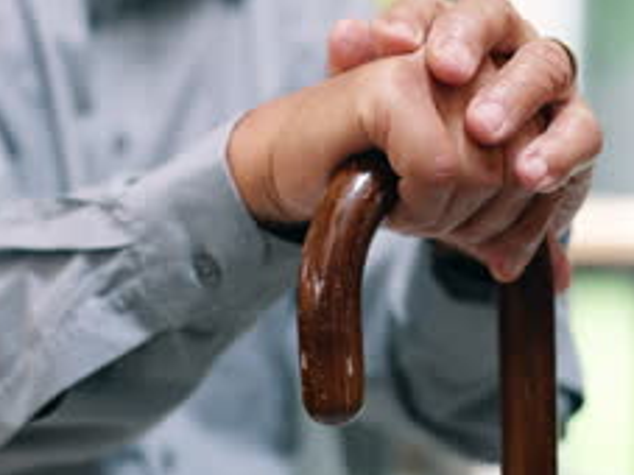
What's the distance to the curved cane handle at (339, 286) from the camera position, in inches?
34.5
